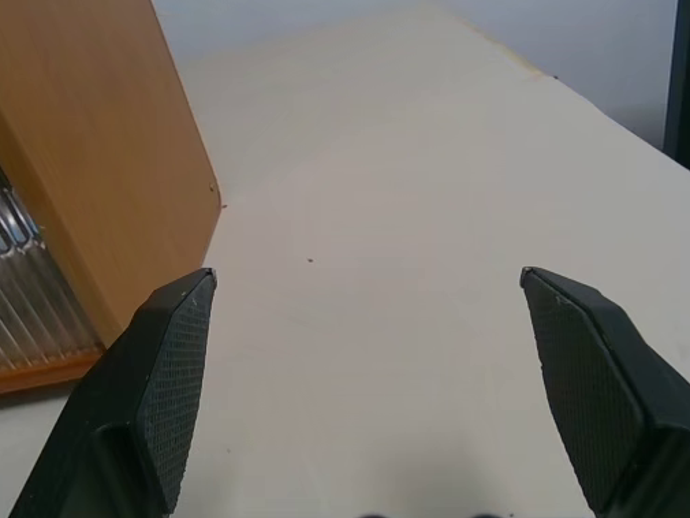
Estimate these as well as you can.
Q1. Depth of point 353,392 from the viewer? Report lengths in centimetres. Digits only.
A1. 18.5

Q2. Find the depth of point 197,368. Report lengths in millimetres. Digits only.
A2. 94

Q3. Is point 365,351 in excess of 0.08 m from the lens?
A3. yes

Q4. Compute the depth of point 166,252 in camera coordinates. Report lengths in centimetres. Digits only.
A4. 24.3

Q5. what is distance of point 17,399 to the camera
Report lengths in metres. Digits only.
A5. 0.209

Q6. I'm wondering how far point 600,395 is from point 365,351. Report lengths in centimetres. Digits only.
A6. 12.6

